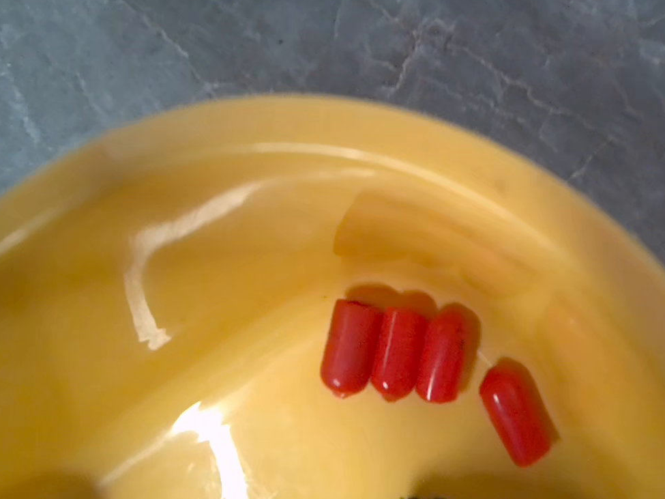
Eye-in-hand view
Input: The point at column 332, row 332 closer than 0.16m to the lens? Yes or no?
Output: Yes
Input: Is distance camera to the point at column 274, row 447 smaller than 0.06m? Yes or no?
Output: No
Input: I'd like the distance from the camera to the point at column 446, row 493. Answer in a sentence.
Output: The distance between the lens and the point at column 446, row 493 is 0.094m.
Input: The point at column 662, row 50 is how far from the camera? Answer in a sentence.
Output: In this image, the depth of the point at column 662, row 50 is roughly 0.095m.
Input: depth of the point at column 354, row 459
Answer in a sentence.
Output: In camera coordinates, the point at column 354, row 459 has a depth of 0.102m.
